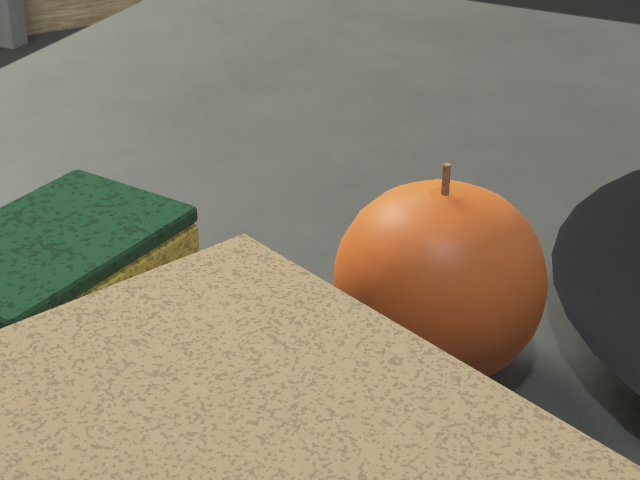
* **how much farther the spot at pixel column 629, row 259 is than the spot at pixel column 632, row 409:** 61 mm.
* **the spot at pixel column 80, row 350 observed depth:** 313 mm.
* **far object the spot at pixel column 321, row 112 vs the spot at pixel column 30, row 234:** The spot at pixel column 321, row 112.
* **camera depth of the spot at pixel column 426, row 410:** 290 mm.
